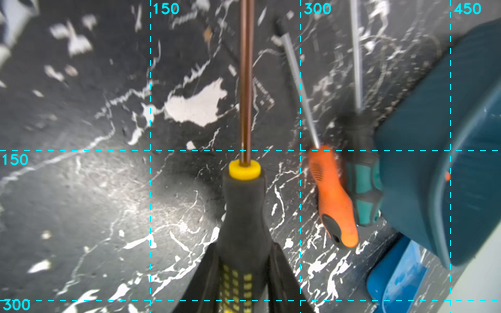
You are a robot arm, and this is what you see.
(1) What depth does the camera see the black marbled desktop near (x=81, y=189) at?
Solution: 4.1 inches
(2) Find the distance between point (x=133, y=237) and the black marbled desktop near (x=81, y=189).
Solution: 1.7 inches
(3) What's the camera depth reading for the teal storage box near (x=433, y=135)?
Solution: 5.3 inches
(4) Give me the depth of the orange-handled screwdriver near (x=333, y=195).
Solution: 5.9 inches
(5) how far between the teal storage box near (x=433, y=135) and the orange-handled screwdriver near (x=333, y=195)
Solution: 3.4 inches
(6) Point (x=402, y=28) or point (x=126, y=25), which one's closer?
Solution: point (x=126, y=25)
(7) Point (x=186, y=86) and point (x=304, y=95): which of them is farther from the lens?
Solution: point (x=304, y=95)
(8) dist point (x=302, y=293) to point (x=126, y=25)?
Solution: 5.7 inches
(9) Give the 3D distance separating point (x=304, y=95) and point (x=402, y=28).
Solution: 4.9 inches
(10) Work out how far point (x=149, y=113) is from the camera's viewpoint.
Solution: 4.2 inches
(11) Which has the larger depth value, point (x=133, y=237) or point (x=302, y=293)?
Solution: point (x=133, y=237)
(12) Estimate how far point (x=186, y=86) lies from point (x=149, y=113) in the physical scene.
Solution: 1.1 inches
